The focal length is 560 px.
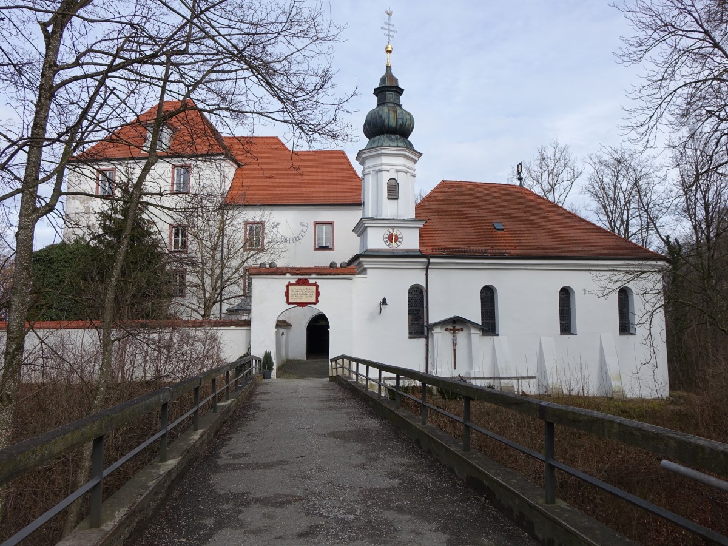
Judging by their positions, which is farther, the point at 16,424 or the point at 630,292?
the point at 630,292

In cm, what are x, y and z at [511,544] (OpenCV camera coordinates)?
(105, 194, 402)

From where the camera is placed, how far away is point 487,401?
5.41 metres

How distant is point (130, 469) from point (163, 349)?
11.2 feet

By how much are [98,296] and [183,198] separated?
381cm

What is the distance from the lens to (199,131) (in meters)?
7.82

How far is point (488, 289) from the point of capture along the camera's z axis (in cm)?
2612

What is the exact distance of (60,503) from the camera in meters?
3.08

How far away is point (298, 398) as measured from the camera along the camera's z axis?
1327cm

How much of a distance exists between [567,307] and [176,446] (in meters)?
23.4

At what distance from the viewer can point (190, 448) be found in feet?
20.4

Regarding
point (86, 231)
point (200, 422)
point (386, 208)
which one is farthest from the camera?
point (386, 208)

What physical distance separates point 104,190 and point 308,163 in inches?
1082

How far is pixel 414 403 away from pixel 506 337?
10.2 metres

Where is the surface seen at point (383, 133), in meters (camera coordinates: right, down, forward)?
(0.91, -6.48, 26.09)

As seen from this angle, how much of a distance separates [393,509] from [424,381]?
263 cm

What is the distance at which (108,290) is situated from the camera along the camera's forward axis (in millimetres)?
8984

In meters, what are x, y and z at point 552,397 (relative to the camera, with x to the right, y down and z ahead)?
(4.57, 3.01, 13.62)

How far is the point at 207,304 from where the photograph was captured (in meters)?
27.3

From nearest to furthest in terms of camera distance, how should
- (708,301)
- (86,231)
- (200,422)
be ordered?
(200,422) < (86,231) < (708,301)

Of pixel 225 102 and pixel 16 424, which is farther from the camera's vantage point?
pixel 16 424

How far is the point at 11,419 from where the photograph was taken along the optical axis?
6871 millimetres

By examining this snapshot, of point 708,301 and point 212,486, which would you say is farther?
point 708,301
